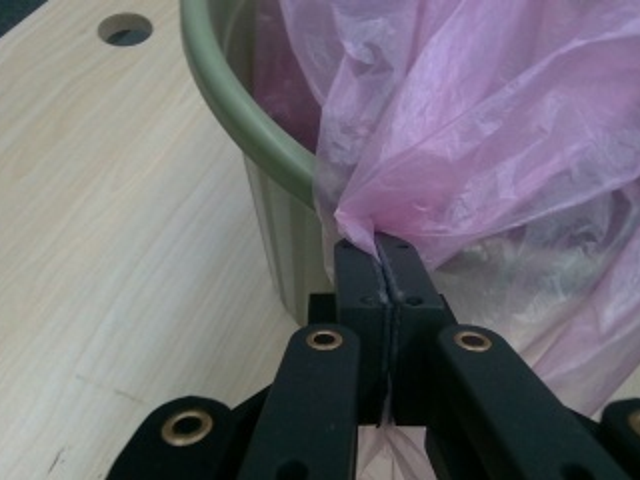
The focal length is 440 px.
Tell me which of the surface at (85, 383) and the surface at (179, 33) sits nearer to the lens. the surface at (85, 383)
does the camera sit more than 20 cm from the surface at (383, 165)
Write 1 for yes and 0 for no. 0
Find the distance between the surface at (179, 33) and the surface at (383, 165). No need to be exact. 39 cm
